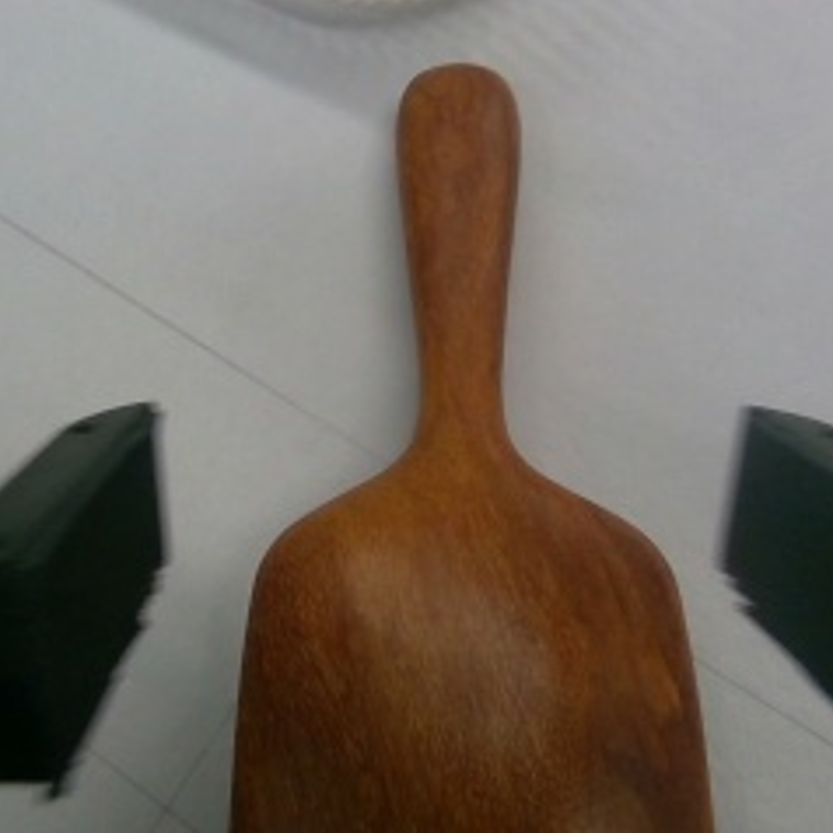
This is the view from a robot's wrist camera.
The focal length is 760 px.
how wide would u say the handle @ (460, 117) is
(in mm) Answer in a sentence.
A gripper closing on the handle @ (460, 117) needs an opening of about 23 mm.
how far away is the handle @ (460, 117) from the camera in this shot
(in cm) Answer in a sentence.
From the lens, the handle @ (460, 117) is about 17.8 cm away.
